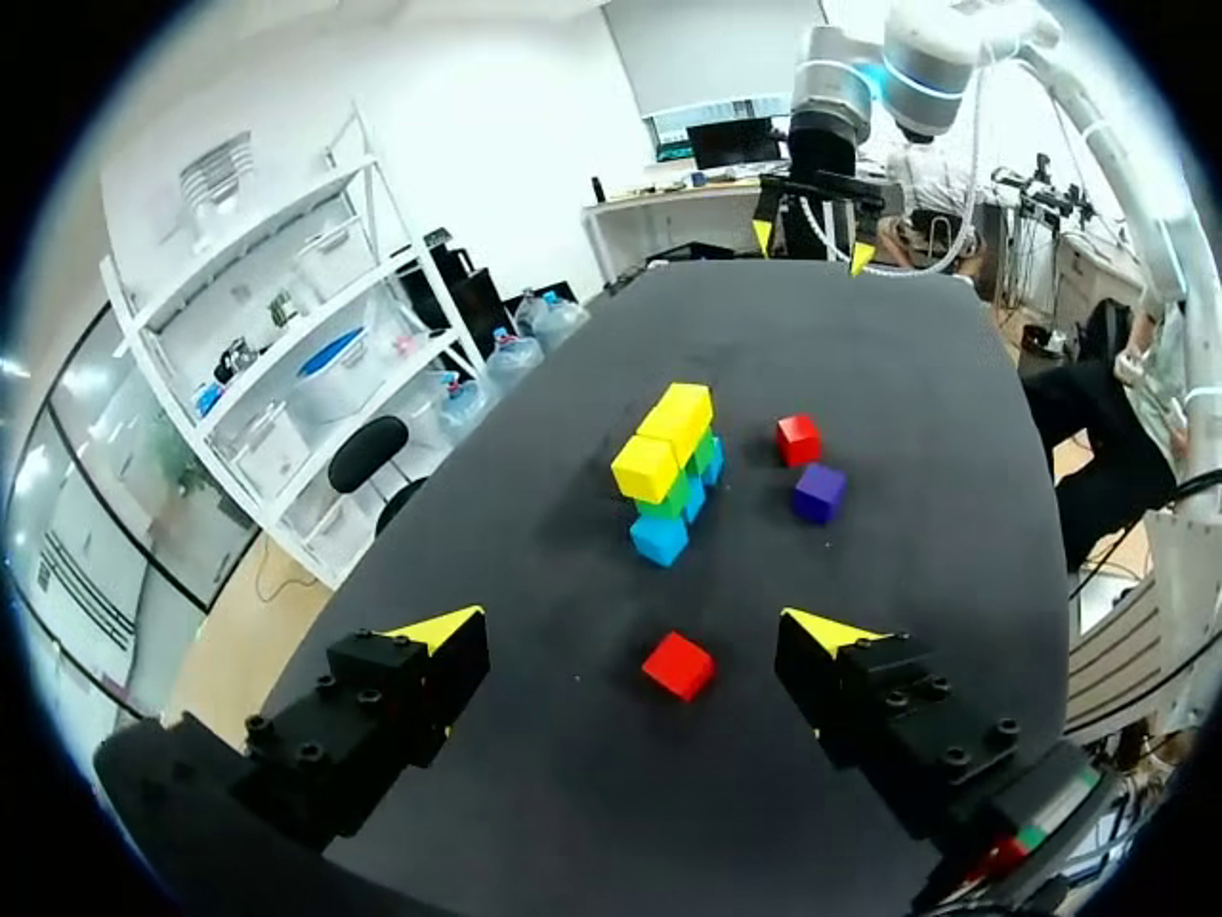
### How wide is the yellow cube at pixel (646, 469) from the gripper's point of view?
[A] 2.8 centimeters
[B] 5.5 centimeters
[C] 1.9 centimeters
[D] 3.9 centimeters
D

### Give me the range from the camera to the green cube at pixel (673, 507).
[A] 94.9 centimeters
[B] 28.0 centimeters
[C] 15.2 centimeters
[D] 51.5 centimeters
B

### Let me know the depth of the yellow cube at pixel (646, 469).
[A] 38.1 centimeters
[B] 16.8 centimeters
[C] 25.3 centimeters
C

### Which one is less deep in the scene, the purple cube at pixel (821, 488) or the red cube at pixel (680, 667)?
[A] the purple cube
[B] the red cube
B

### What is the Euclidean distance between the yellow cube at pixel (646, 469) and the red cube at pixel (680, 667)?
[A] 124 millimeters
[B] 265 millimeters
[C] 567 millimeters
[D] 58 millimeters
A

